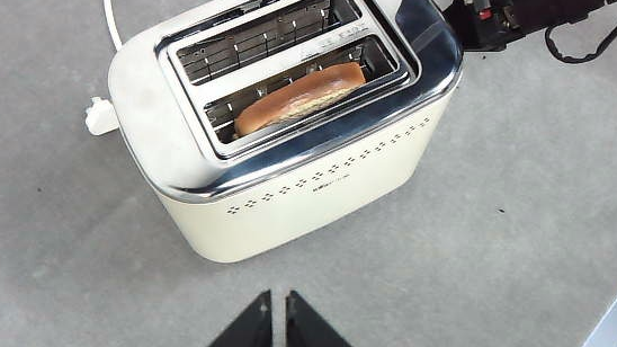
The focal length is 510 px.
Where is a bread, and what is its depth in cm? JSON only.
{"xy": [303, 99], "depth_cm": 35.6}
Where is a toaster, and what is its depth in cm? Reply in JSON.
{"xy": [282, 193], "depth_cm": 37.5}
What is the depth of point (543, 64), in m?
0.57
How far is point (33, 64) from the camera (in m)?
0.60
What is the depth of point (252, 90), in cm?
36.8
